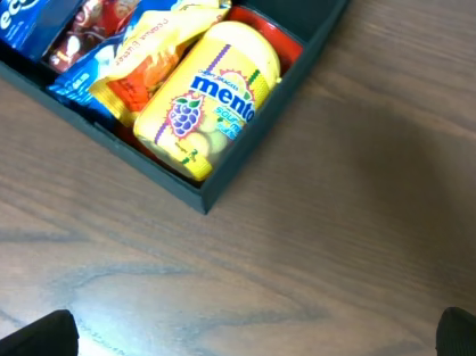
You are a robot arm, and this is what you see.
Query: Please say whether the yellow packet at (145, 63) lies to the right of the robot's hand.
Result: No.
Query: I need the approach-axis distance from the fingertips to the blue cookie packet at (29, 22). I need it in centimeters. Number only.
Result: 20.3
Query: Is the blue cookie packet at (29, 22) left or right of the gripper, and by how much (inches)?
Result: 6.0 to the left
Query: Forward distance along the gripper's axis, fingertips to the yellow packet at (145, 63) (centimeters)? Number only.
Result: 18.1
